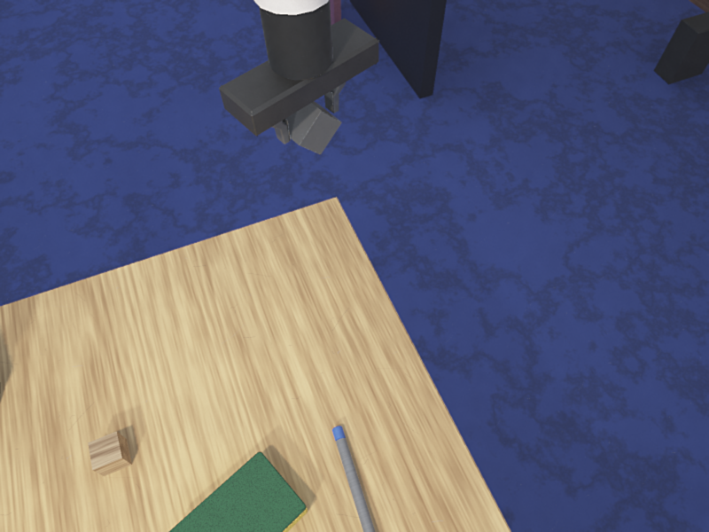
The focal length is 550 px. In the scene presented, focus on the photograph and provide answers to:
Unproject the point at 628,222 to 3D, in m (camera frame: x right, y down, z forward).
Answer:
(0.905, -0.142, 1.808)

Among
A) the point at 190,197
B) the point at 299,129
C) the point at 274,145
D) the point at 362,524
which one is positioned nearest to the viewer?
the point at 362,524

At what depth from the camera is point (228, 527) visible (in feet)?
1.611

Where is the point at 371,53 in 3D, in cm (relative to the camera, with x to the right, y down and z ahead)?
(1.7, -21.2, 54.7)

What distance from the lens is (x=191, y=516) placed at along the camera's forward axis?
0.496 metres

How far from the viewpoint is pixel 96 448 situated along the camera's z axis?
527 millimetres

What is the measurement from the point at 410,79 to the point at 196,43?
93.6cm

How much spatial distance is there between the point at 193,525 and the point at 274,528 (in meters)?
0.073

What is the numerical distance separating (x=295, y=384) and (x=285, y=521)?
0.141 meters

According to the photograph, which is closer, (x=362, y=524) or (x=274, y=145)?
(x=362, y=524)

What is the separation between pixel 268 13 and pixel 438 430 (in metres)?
0.424

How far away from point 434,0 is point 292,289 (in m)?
1.490

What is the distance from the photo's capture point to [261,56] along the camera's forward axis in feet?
7.481

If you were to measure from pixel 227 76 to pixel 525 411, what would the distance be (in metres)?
1.681

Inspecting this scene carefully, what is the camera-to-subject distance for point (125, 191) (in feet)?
6.190

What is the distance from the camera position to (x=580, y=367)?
1.536 metres

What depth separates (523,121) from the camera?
206.8 cm

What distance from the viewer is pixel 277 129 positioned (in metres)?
0.559

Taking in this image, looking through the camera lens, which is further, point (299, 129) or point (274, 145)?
point (274, 145)

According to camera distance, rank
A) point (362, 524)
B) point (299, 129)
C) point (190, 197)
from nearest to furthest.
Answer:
point (362, 524), point (299, 129), point (190, 197)

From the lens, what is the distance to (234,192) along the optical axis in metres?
1.883

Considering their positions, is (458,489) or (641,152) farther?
(641,152)

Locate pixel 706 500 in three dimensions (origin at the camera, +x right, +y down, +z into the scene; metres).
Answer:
(0.866, 0.577, 1.349)
